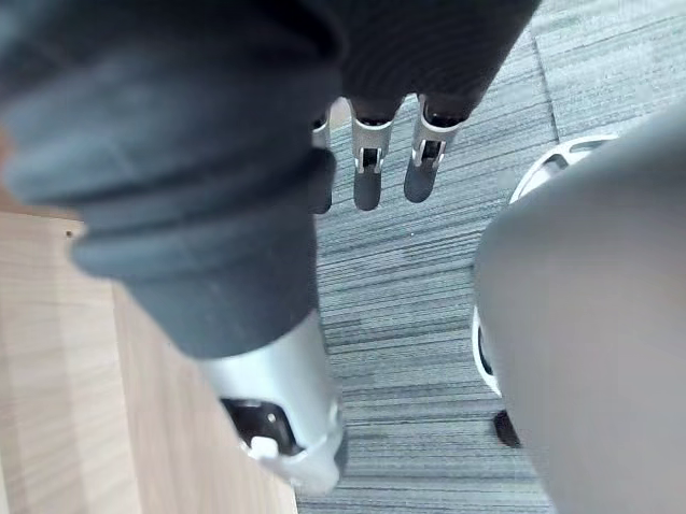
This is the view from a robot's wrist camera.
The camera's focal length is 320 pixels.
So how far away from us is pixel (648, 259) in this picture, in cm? roughly 9.7 cm
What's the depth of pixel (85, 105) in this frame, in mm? roughly 36 mm
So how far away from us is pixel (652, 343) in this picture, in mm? roughly 96 mm
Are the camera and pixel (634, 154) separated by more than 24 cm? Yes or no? no
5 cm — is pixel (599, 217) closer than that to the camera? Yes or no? no
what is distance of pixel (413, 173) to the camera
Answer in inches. roughly 7.8 in
